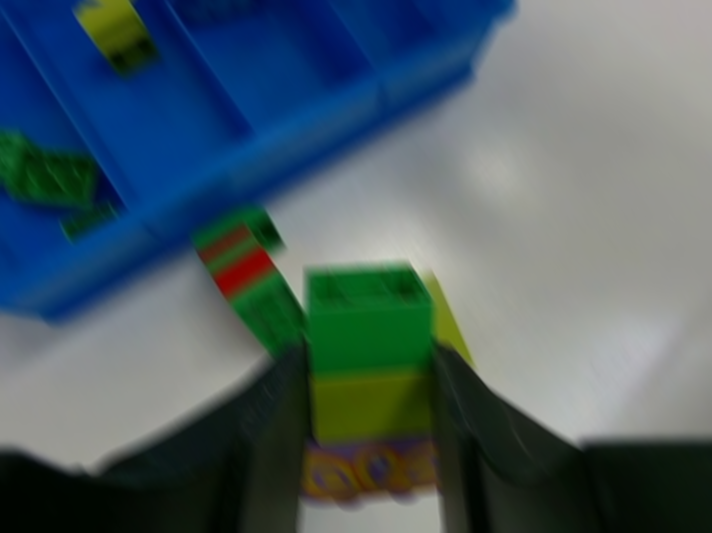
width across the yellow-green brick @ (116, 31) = 32 millimetres
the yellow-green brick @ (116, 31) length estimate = 47 millimetres
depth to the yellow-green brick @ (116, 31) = 336 millimetres
